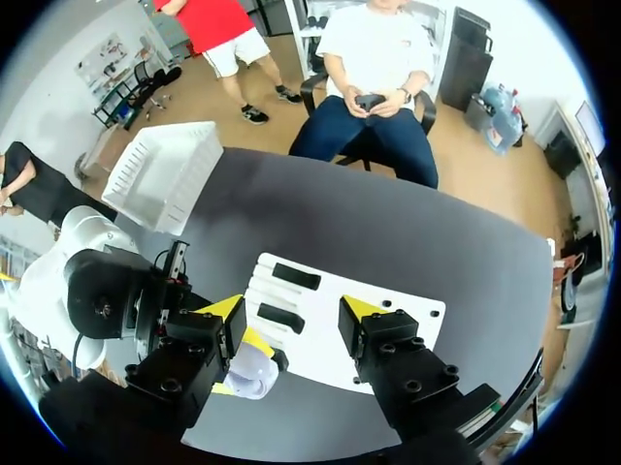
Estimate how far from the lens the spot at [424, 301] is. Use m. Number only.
0.242
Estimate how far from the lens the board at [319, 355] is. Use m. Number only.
0.245
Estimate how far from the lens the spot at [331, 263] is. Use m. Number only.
0.294
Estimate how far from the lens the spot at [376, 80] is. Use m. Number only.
0.631
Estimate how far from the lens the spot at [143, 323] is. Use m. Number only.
0.116
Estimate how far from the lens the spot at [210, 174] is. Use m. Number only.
0.399
